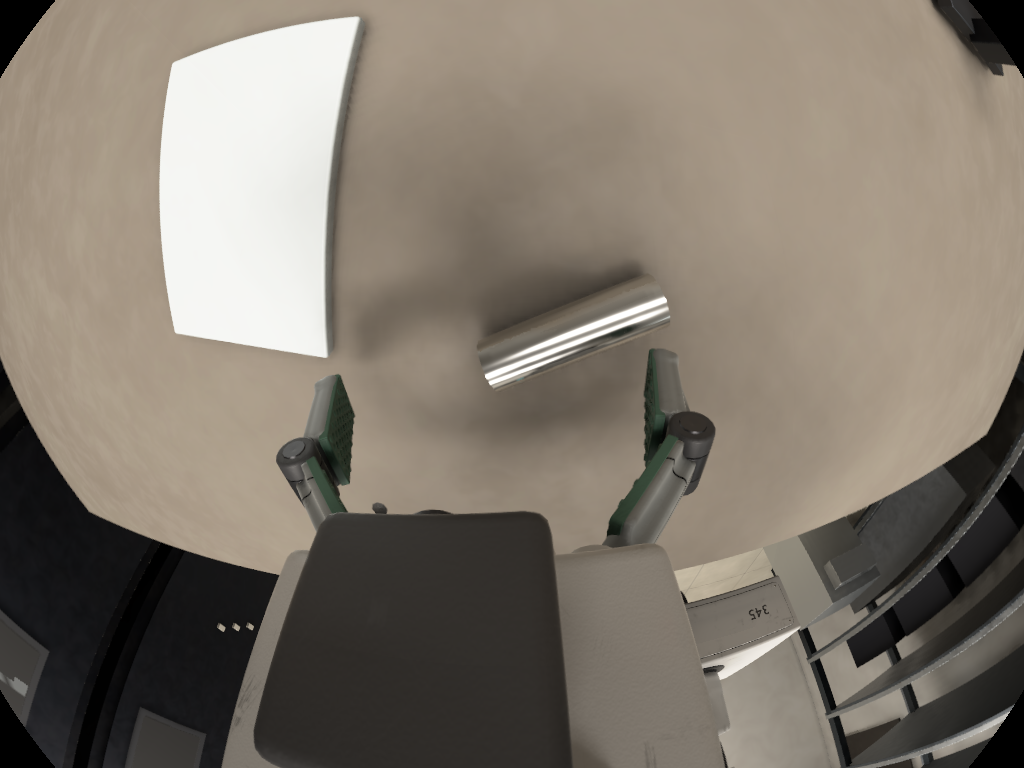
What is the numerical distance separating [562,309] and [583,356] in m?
0.024

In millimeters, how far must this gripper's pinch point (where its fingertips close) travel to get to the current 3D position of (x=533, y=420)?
66

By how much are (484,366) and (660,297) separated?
0.087 meters

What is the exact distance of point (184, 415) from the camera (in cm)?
21.5

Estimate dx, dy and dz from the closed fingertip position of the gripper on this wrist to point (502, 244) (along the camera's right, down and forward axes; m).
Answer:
(0.004, -0.066, 0.003)

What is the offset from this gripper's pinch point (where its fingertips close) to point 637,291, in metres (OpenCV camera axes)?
(0.065, -0.041, -0.006)

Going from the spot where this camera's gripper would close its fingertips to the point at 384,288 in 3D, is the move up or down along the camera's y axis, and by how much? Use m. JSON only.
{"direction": "up", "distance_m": 0.048}

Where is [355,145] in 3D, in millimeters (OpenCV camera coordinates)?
(-73, -112, 132)

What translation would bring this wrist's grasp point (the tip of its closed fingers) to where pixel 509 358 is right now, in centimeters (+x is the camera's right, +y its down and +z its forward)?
(0.8, -1.1, 0.6)

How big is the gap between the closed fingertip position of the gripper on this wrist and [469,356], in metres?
0.040

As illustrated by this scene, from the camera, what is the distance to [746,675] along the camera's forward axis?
2.487m

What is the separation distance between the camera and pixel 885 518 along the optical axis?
45.40 inches

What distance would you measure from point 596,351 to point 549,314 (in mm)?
28

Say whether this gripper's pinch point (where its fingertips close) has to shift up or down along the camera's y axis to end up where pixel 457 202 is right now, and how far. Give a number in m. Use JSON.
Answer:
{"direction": "up", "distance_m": 0.083}

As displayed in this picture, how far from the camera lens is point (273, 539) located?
0.302 meters

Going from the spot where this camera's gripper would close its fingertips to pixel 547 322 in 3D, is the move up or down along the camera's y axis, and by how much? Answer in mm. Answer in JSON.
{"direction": "up", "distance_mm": 28}

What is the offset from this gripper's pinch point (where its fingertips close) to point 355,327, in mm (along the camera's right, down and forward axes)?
(-77, -31, 24)

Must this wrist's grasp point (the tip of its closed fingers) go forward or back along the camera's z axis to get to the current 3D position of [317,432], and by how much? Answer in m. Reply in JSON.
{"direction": "back", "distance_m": 0.043}

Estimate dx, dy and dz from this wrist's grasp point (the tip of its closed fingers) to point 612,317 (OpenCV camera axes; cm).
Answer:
(5.3, -2.9, -0.4)

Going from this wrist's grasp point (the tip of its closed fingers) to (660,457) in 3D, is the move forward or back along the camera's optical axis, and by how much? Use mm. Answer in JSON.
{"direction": "back", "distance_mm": 64}
